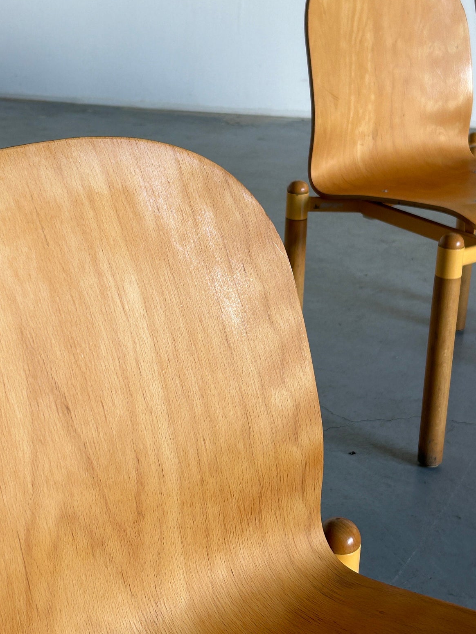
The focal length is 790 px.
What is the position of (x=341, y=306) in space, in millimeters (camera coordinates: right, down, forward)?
(265, -27, 2037)

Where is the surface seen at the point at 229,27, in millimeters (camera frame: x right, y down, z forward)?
(-46, -1647, 4477)

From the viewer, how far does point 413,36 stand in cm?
162

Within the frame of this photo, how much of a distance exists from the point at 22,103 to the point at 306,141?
190 cm

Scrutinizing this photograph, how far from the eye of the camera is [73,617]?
0.47 m

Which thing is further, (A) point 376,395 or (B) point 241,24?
(B) point 241,24

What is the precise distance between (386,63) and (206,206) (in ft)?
3.85

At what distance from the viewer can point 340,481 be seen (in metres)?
1.33

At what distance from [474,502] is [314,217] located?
162 centimetres

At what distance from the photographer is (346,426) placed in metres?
1.50

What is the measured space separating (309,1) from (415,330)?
0.81m

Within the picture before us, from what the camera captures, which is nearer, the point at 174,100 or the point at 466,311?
the point at 466,311

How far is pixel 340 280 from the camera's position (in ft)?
7.27

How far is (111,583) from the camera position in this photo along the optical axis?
1.60 ft

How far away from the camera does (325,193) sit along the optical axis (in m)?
1.42

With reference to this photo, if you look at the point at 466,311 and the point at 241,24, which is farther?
the point at 241,24

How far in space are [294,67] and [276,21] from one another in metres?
0.27

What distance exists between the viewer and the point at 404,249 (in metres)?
2.48

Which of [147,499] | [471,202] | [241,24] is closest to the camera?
[147,499]

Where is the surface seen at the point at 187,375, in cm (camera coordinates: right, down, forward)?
(-3, 4, 53)

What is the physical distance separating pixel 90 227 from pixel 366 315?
1554mm

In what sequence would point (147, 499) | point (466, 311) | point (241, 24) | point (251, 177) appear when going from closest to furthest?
1. point (147, 499)
2. point (466, 311)
3. point (251, 177)
4. point (241, 24)

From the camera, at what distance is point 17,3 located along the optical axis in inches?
190
